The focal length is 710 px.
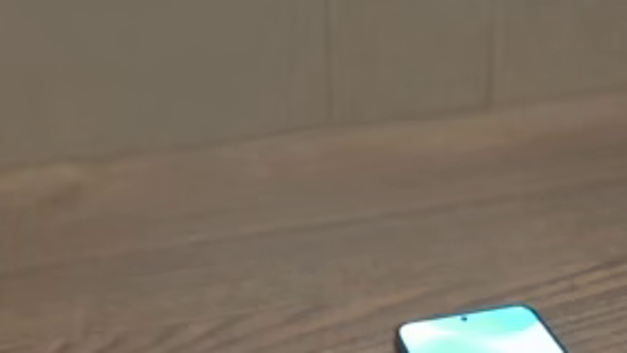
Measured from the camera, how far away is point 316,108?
0.620 meters

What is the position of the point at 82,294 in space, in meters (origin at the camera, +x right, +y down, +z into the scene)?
(-0.139, 0.071, 0.416)

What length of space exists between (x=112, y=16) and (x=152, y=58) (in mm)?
44

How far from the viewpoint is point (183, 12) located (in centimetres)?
56.3

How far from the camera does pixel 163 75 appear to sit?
0.578 metres

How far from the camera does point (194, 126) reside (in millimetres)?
600

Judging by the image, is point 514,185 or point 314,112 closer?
point 514,185

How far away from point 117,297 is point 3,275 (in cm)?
8.5

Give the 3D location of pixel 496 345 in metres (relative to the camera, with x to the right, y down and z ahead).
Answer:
(0.089, 0.083, 0.349)

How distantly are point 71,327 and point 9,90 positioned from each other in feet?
0.814

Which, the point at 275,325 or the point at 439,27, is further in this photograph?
the point at 439,27

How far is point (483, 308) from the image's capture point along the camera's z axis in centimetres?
39.0

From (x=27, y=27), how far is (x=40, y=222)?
6.07 inches

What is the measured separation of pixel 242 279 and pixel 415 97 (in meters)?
0.282

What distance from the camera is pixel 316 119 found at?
62.5 centimetres

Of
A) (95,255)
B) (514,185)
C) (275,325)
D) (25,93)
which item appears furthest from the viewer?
(25,93)

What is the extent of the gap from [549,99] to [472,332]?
35.9cm

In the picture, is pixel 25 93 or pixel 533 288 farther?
pixel 25 93

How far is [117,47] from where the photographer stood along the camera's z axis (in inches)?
22.08

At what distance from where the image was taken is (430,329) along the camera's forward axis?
1.191ft

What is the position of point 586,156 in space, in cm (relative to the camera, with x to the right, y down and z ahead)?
(20.4, -1.4, 55.5)

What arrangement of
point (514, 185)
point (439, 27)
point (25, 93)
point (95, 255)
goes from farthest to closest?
point (439, 27) → point (25, 93) → point (514, 185) → point (95, 255)

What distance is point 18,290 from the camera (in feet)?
1.380
